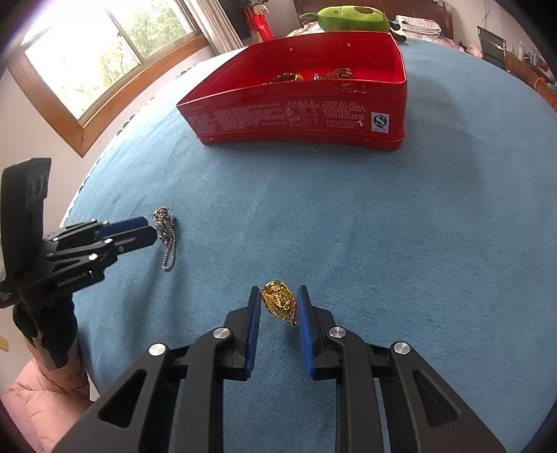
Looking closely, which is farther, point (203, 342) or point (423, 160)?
point (423, 160)

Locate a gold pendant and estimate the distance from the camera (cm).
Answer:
[278,301], 12.0 cm

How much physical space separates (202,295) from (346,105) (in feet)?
0.625

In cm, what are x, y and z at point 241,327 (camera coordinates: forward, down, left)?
(8.4, 3.7, 1.6)

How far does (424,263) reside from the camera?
0.118 meters

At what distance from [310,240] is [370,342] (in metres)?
0.081

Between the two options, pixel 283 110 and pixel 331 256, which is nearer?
pixel 331 256

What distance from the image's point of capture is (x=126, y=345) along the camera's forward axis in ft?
0.525

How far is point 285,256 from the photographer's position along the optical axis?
0.152 meters

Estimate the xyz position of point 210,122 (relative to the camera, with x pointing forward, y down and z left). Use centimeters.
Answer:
(21.0, -13.2, 7.7)

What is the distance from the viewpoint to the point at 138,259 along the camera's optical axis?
0.663ft

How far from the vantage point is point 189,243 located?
18.5 centimetres

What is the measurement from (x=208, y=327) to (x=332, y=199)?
137mm

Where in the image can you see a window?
(104, 52)

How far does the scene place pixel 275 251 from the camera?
156 mm

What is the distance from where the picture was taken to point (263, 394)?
114mm

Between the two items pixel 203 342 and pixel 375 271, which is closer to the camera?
pixel 203 342

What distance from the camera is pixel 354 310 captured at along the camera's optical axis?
0.122m

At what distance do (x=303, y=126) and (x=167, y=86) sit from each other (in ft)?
2.506
